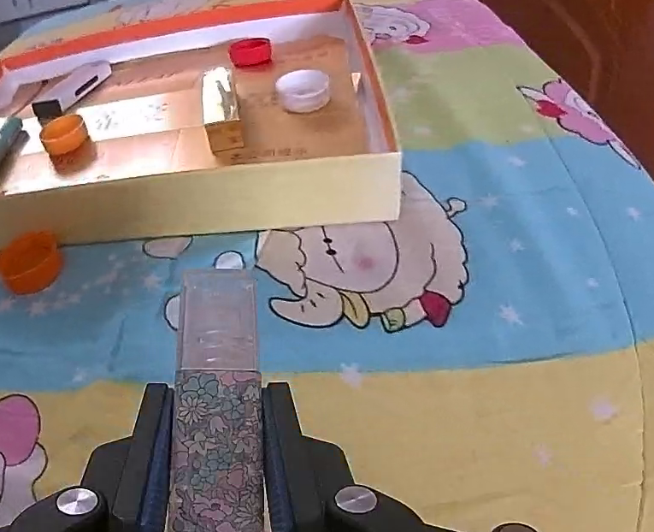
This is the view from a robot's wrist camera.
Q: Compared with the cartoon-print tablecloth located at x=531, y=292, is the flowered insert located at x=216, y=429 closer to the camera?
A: yes
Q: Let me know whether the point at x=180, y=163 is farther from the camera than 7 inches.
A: yes
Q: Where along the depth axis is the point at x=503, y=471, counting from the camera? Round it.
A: 0.14 meters
